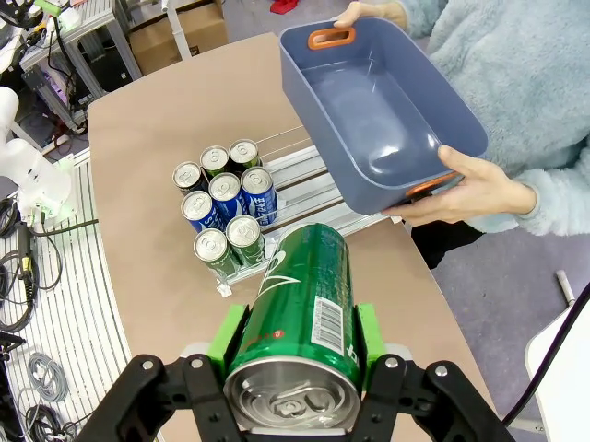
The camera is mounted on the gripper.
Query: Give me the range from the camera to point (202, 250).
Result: 19.0 in
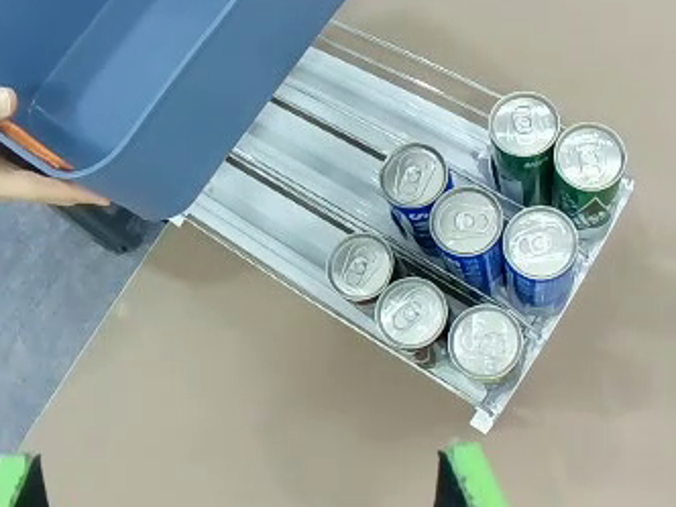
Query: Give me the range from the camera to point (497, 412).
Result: 23.2 in
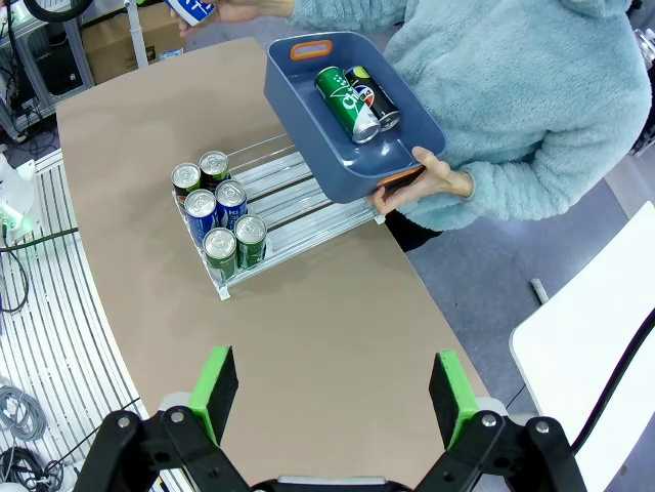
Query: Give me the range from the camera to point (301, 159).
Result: 31.4 in
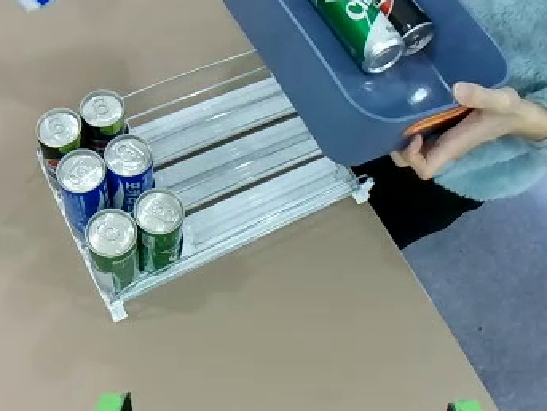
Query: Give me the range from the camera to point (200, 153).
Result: 30.2 in
